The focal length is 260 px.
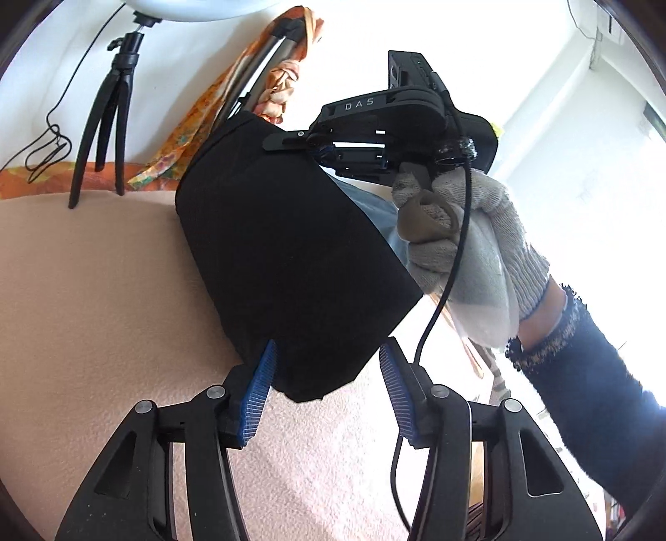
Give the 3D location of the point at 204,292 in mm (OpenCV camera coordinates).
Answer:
(-120, 15, 224)

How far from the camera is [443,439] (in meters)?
0.05

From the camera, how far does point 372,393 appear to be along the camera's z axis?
0.26 meters

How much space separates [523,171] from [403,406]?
1592 mm

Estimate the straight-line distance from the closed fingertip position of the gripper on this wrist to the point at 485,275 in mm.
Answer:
100

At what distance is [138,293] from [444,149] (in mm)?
261

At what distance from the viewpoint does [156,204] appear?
255 mm

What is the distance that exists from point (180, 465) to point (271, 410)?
3.53 inches

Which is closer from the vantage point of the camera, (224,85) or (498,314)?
(498,314)

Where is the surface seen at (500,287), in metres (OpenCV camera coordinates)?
(0.103, 0.006, 0.129)

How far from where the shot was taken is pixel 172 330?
18.0cm

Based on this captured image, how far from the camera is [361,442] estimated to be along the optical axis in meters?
0.20

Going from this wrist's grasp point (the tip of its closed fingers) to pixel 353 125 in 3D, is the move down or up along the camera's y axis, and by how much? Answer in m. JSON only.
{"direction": "up", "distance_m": 0.133}

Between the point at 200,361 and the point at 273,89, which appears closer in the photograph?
the point at 200,361

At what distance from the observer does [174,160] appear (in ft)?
0.94

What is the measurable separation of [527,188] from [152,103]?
1.64 metres

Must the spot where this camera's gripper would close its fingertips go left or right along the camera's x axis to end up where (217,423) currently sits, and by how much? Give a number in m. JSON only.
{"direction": "left", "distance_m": 0.033}

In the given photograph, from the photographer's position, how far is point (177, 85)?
23.0 cm

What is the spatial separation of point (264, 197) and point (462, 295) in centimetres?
15.2

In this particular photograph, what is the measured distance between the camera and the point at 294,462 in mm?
160

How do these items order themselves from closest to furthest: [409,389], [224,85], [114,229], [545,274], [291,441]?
[409,389]
[545,274]
[291,441]
[114,229]
[224,85]

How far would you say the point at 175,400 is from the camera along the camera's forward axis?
0.474 feet

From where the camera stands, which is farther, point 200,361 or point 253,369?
point 200,361

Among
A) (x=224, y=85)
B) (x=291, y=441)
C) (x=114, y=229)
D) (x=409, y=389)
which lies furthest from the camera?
(x=224, y=85)

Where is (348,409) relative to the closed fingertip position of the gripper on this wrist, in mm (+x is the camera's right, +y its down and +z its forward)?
(19, 94, 96)

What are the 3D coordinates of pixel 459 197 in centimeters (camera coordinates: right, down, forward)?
(8.1, -5.0, 13.9)

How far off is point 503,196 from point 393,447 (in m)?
0.25
